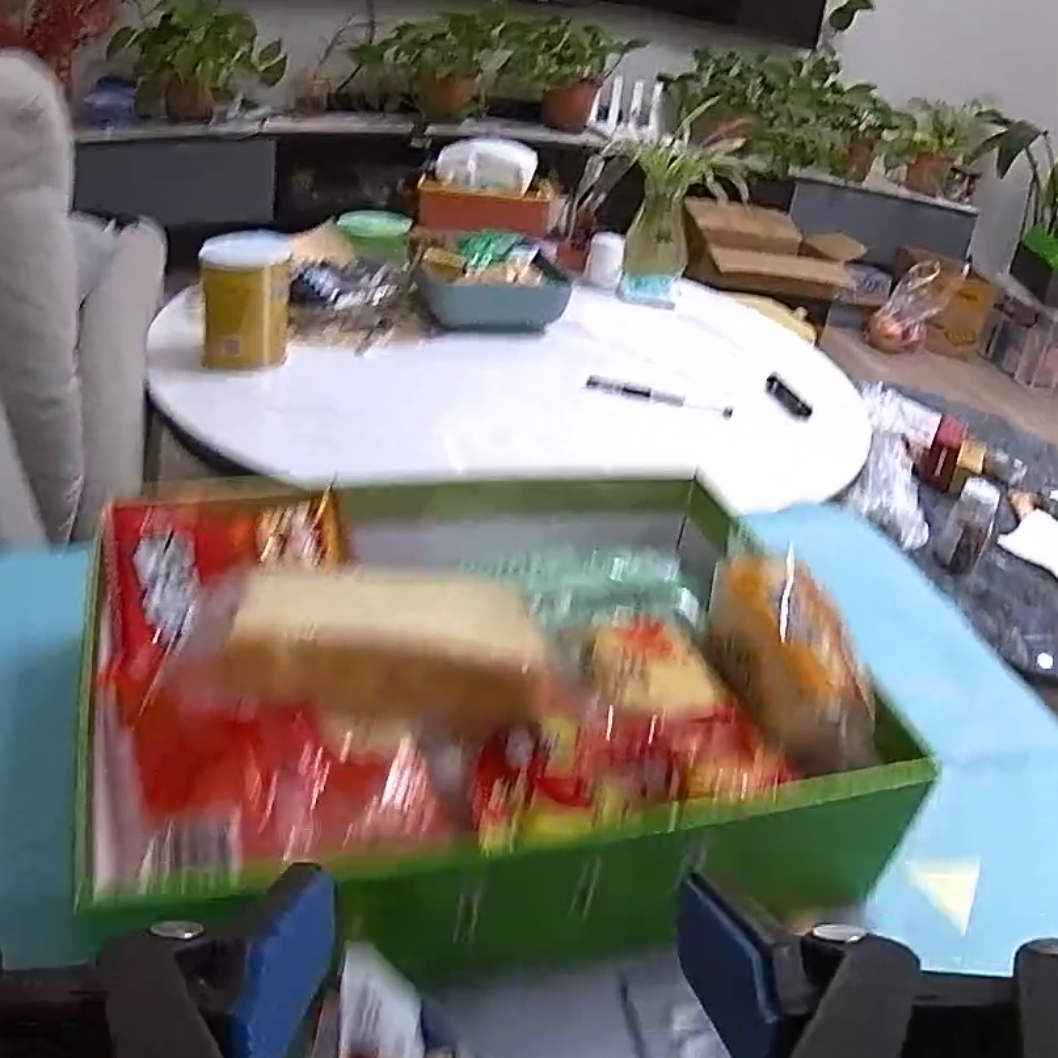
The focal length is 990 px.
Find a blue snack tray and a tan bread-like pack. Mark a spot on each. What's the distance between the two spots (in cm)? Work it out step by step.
Blue snack tray: pixel (490, 299), depth ~ 98.6 cm
Tan bread-like pack: pixel (383, 649), depth ~ 30.7 cm
Difference in the image plane ~ 37.6 cm
Depth difference = 98.6 - 30.7 = 67.9 cm
Straight-line distance = sqrt(difference in the image plane**2 + depth difference**2) = sqrt(37.6**2 + 67.9**2) = 77.6 cm
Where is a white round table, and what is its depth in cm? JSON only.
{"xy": [501, 400], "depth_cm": 88.0}
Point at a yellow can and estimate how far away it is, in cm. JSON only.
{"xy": [241, 302], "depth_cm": 83.3}
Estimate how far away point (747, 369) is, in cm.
102.7
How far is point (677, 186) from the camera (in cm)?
113.5
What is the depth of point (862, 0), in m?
2.124
